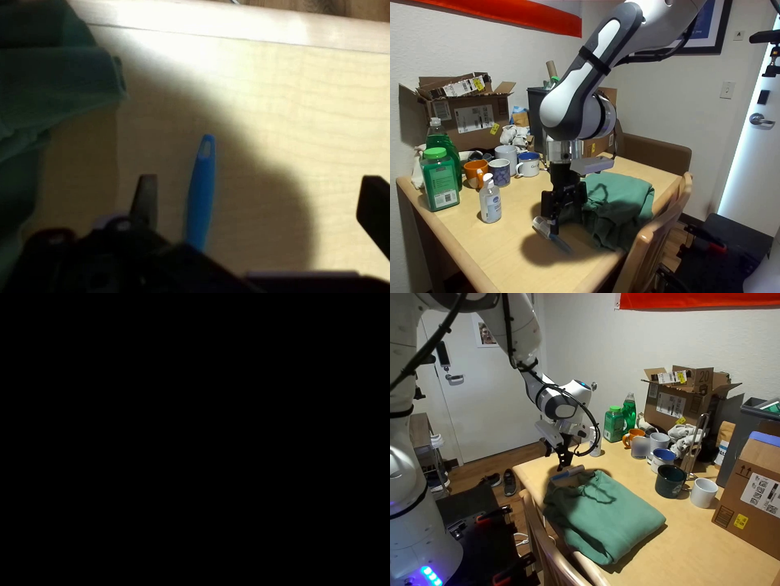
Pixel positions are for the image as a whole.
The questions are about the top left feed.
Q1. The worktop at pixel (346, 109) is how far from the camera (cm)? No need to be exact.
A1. 26

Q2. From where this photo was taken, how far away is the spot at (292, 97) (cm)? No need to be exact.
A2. 25

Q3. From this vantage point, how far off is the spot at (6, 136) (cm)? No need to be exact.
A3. 16

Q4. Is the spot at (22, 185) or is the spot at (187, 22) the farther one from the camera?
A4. spot at (187, 22)

